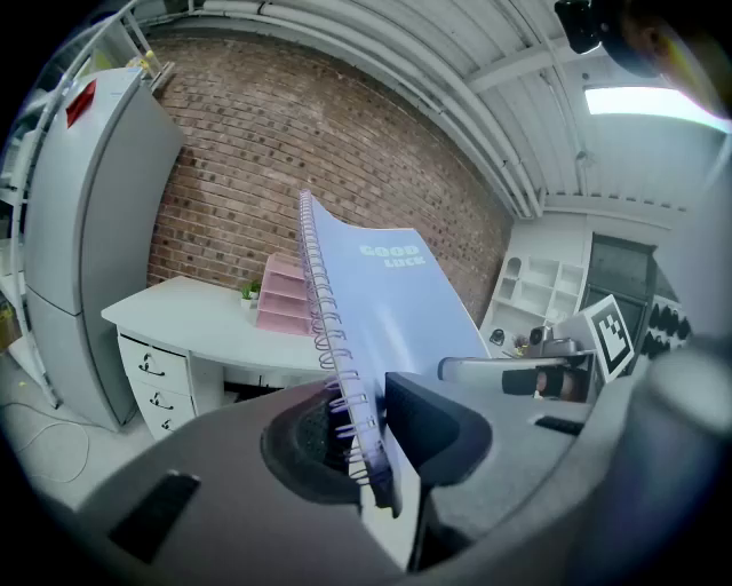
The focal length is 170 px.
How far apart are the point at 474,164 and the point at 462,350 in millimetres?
2176

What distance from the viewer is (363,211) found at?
1080mm

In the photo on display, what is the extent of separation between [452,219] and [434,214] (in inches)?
10.04

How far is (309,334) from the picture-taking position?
2.356 ft

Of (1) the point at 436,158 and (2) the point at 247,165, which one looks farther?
(1) the point at 436,158

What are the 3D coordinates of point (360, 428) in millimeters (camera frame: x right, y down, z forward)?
(-3, 64, 67)

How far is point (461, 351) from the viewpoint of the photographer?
0.454ft

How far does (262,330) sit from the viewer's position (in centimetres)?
61.7

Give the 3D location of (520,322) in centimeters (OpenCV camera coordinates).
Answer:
(186.3, 39.4, 168.2)

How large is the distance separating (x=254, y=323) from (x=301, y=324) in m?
0.200

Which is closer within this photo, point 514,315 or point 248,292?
point 248,292

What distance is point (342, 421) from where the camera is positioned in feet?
0.249

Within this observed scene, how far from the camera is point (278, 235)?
0.900 metres

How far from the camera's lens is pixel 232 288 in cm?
85.5

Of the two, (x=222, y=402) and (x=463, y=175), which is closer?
(x=222, y=402)

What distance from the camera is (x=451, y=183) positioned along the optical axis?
1.346 metres

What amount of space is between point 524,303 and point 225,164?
2.957 m

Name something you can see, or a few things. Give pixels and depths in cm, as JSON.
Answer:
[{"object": "organizer", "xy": [284, 297], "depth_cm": 65.4}, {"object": "spiral binding", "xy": [344, 379], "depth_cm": 7.9}]
